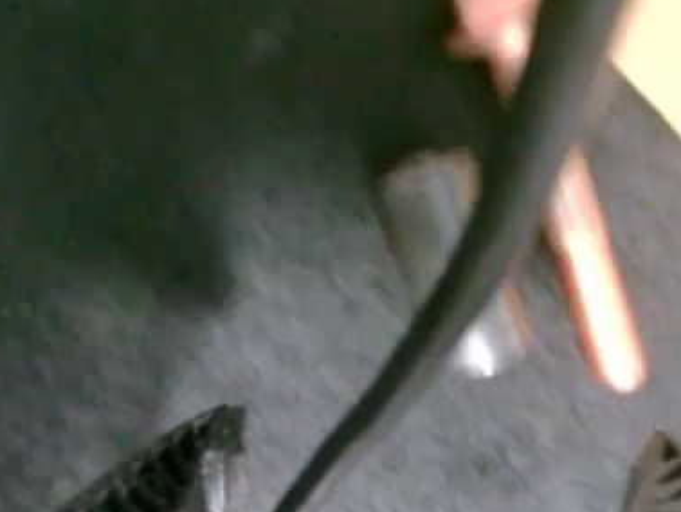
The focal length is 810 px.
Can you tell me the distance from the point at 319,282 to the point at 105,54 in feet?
0.164

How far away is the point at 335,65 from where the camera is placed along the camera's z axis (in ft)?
0.441

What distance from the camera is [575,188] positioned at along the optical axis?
131 millimetres

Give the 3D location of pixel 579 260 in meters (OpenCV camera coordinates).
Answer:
(0.038, 0.001, 0.133)

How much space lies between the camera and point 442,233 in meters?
0.128

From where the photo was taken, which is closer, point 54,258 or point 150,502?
point 150,502

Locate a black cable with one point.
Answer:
(498, 229)

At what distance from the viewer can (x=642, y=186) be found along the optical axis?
14.1cm

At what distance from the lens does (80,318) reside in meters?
0.135

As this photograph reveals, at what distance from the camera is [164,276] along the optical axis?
0.446ft

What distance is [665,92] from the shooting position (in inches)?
5.30

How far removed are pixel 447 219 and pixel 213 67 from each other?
0.045 metres

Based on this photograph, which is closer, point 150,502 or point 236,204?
point 150,502

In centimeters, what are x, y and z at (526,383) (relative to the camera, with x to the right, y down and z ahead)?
(3.3, 2.3, 14.5)

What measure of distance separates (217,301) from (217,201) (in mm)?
17

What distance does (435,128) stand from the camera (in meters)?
0.138

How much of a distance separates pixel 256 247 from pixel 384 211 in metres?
0.022
